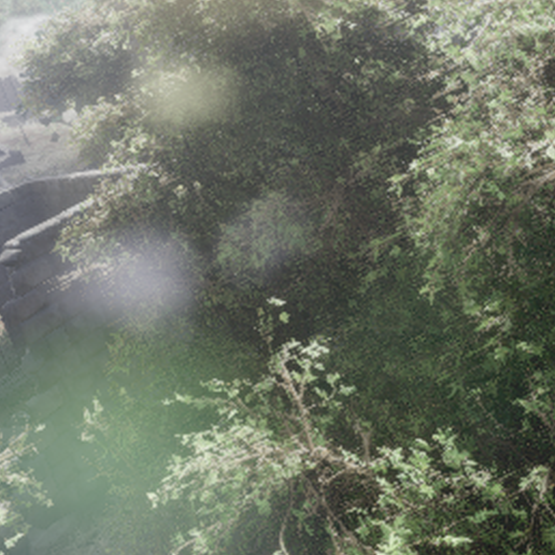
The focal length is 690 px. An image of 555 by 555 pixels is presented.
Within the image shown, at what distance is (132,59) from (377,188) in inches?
649

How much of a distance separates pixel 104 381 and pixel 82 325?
111cm

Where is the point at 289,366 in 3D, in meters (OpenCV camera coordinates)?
(0.07, 0.86, 7.21)

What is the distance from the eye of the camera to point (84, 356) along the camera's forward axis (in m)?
11.9

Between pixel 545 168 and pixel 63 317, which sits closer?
pixel 545 168

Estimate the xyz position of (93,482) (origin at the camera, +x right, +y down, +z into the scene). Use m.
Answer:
(-3.24, 3.51, 12.20)

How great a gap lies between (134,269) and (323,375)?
6.35ft

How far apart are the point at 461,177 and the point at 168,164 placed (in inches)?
246

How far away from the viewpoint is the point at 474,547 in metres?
2.71

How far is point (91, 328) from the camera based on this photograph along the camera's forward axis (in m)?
12.0

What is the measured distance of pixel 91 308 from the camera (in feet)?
39.3

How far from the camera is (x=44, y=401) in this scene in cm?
1129

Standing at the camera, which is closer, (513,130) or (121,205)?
(513,130)

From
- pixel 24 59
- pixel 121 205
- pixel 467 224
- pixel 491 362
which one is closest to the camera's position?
pixel 467 224

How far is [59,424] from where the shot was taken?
11596 mm

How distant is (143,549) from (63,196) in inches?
328

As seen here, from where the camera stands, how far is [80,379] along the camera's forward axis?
11.9 meters

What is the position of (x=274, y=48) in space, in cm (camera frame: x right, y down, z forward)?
(-3, -200, 587)

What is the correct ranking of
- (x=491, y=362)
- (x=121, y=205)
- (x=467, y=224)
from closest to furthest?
(x=467, y=224)
(x=491, y=362)
(x=121, y=205)

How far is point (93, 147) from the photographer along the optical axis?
76.6 ft

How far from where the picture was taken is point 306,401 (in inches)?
244

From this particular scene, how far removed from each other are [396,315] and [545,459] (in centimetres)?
215
